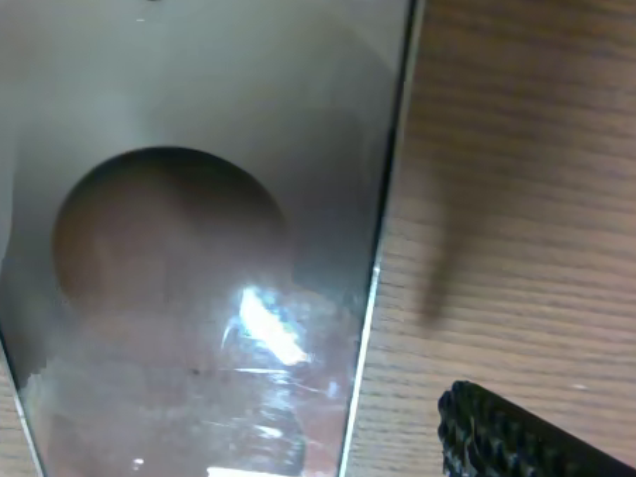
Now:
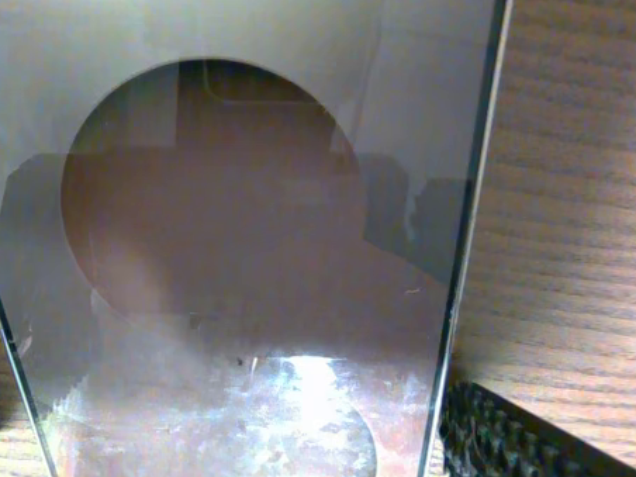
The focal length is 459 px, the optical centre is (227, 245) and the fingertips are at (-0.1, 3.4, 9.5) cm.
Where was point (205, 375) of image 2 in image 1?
[167, 381]
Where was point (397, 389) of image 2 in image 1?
[321, 394]
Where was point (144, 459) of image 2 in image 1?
[115, 447]
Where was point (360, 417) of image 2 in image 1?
[292, 415]
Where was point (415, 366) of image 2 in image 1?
[336, 377]
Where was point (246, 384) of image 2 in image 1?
[201, 389]
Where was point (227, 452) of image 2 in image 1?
[185, 442]
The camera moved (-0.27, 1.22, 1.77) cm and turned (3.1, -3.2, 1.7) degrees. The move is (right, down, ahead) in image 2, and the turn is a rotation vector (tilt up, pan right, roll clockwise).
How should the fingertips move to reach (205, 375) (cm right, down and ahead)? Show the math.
In image 1: (167, 381)
Lens distortion: small
Without the rotation = (167, 381) rotated by (-3.1, 3.2, -1.7) degrees = (197, 409)
Parallax in y = 409 - 375 = 34 px
Pixels from centre = 409 - 245 = 164 px
Depth = (focal length * move down - pixels from centre * move ahead) / parallax = (459 * 1.22 - 164 * 1.77) / 34 = (559.98 - 290.28) / 34 = 269.7 / 34 = 7.9 cm
Right of the camera = (x - centre x) * depth / focal length = (205 - 227) * 7.9 / 459 = -0.4 cm
Down from the camera = (y - centre y) * depth / focal length = (375 - 245) * 7.9 / 459 = 2.2 cm
From the fingertips = (right, down, depth) - fingertips = (-0.4, 2.2, 7.9) - (-0.1, 3.4, 9.5) = (-0.3, -1.2, -1.6) cm
Is that point where the fingertips would close? maybe
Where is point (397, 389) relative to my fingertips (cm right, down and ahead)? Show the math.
In image 1: (321, 394)
Lens distortion: small
Without the rotation = (321, 394) rotated by (-3.1, 3.2, -1.7) degrees = (355, 421)
Parallax in x = 355 - 397 = -42 px
Pixels from centre = 355 - 227 = 128 px
Depth = (focal length * move right - pixels from centre * move ahead) / parallax = (459 * (-0.27) - 128 * 1.77) / (-42) = (-123.93 - 226.56) / (-42) = -350.49 / (-42) = 8.3 cm
Right of the camera = (x - centre x) * depth / focal length = (397 - 227) * 8.3 / 459 = 3.1 cm
Down from the camera = (y - centre y) * depth / focal length = (389 - 245) * 8.3 / 459 = 2.6 cm
From the fingertips = (right, down, depth) - fingertips = (3.1, 2.6, 8.3) - (-0.1, 3.4, 9.5) = (3.2, -0.8, -1.2) cm
Is that point where the fingertips would close? maybe
